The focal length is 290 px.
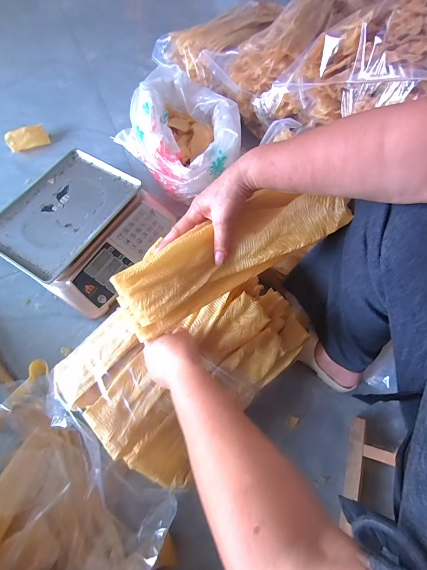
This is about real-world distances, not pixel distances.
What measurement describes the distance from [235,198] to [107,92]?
0.98m

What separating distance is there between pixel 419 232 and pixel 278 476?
0.28m

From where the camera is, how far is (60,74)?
1.06 metres

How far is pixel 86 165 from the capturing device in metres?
0.77

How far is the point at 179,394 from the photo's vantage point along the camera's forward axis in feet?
1.09

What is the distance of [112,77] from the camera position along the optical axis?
1090mm

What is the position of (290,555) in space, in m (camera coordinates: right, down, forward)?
(0.049, 0.174, 0.188)

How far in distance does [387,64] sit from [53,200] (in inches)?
31.58

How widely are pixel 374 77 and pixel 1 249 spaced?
35.01 inches

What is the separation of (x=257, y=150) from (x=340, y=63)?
0.51 metres

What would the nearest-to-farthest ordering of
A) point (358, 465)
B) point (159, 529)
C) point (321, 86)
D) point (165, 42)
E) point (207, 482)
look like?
1. point (207, 482)
2. point (159, 529)
3. point (358, 465)
4. point (321, 86)
5. point (165, 42)

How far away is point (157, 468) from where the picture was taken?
1.503 ft

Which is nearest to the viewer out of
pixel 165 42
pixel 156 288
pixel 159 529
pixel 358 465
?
pixel 156 288

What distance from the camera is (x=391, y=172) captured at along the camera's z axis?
27.9 cm

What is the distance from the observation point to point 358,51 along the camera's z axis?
0.62 metres

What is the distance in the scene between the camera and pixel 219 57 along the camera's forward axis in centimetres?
73.5

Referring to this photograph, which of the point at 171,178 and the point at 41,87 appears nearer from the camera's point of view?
the point at 171,178

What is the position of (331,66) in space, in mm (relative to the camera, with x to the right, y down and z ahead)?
(268, -496, 656)

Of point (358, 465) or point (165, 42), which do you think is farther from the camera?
point (165, 42)

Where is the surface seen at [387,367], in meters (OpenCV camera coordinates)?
(0.366, 0.172, 0.613)

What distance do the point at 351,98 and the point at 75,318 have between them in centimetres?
81.8

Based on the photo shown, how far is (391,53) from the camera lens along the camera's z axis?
570 mm

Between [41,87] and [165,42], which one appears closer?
[165,42]
